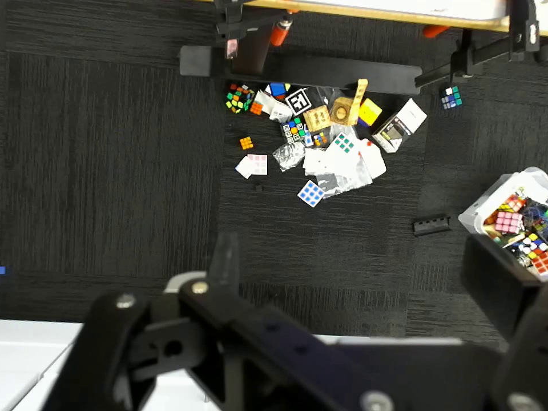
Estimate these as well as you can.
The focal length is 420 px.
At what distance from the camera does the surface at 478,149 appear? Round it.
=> Close to 1.3 metres.
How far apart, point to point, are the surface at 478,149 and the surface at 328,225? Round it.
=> It comes to 0.5 metres.
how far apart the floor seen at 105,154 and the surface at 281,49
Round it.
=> roughly 0.6 metres
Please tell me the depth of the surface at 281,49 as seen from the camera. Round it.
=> 1.2 metres, roughly.
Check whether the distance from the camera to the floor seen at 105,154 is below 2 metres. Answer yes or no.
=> yes
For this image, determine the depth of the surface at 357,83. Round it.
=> Roughly 1.2 metres.
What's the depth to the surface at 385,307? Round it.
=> 1.3 metres, roughly.
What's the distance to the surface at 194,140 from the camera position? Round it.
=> Approximately 1.2 metres.
